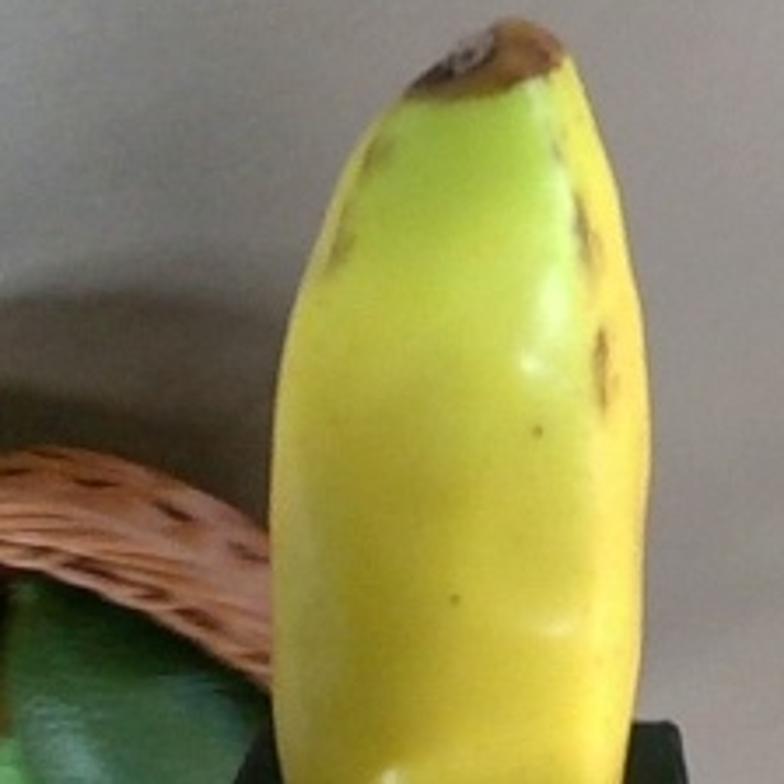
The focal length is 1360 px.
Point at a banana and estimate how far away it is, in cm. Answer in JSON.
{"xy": [460, 446], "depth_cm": 11.8}
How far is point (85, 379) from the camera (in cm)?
34.8
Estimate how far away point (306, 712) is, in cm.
12.9
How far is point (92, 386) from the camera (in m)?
0.349
